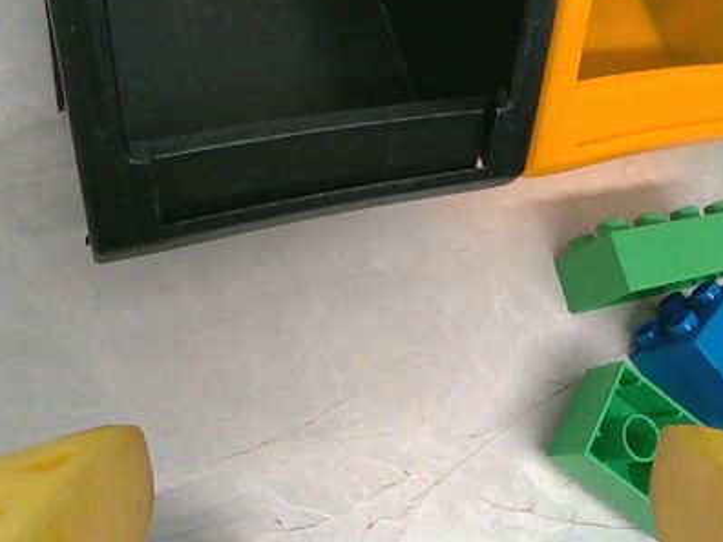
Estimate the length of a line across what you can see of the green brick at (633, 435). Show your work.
Physical size ≈ 3.7 cm
Edge pixels: (592, 494), (664, 393)
Size in pixels = √((664 - 592)² + (494 - 393)²) = 124 px
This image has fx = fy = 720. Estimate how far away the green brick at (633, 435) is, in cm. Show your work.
Depth = focal length × physical size / size in pixels = 720 × 3.7 / 124 = 21.5 cm
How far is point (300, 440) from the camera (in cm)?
19.3
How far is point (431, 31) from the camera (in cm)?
22.5
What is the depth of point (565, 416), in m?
0.223
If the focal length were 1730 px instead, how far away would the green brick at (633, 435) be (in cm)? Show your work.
Depth = focal length × physical size / size in pixels = 1730 × 3.7 / 124 = 51.6 cm
